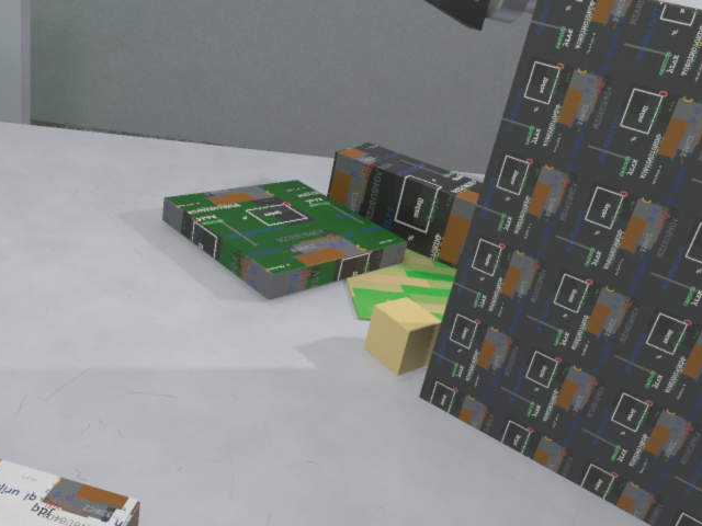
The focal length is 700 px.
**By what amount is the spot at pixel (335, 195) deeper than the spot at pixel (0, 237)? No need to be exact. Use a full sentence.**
The range offset of the spot at pixel (335, 195) beyond the spot at pixel (0, 237) is 0.17 m.

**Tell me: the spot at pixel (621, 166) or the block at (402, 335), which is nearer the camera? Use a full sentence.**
The spot at pixel (621, 166) and the block at (402, 335) differ in depth, and the closer of them is the spot at pixel (621, 166).

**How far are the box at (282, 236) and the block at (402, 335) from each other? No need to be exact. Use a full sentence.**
Going straight from the box at (282, 236) to the block at (402, 335) covers 0.18 m.

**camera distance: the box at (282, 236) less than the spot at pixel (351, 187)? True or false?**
true

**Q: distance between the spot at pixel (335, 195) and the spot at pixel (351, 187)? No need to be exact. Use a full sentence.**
The segment joining the spot at pixel (335, 195) and the spot at pixel (351, 187) has a length of 0.02 m.

